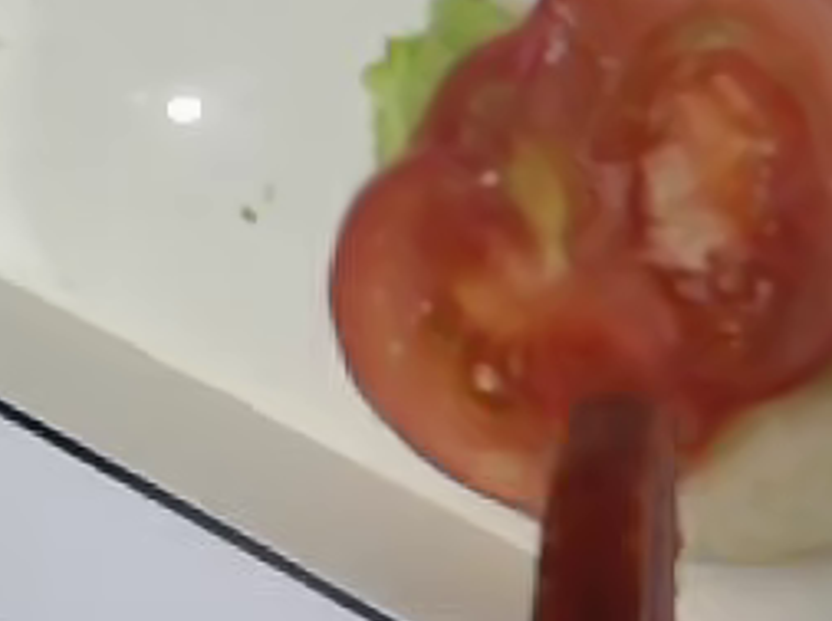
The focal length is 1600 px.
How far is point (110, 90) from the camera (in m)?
0.268
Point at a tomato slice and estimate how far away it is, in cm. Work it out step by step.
Location: (652, 198)
Edges: (472, 57), (804, 380)
Apparent size = √((804 - 472)² + (380 - 57)²) = 463 px
Real size ≈ 6.2 cm
Distance from the camera = focal length × real size / apparent size = 1600 × 6.2 / 463 = 21.4 cm
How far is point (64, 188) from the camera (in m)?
0.276
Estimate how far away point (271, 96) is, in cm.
25.6
